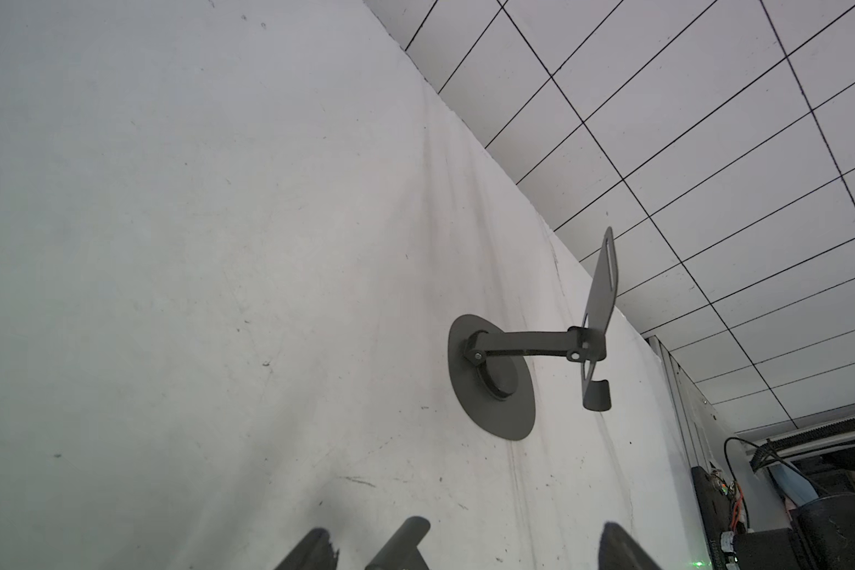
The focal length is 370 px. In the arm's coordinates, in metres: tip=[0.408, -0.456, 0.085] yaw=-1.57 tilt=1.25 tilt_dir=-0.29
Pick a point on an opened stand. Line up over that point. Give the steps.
Opened stand: pixel (498, 377)
Going straight down, the gripper lands at: (361, 564)
Error right in the image ≈ 0.089 m
Error up in the image ≈ 0.108 m
Image right, in the arm's axes = (cos(yaw), sin(yaw)) = (cos(-1.57), sin(-1.57)) = (0.001, -1.000)
Image up, in the arm's axes = (-sin(yaw), cos(yaw)) = (1.000, 0.001)
Move = error right · image right + error up · image up = 0.089 · (0.001, -1.000) + 0.108 · (1.000, 0.001) = (0.108, -0.089) m
Goal = tip + move = (0.408, -0.456) + (0.108, -0.089) = (0.516, -0.545) m
Distance to move = √(0.108² + (-0.089)²) = 0.140 m
Lined up before the move (within 0.02 m)? 0.140 ≥ 0.02, so no
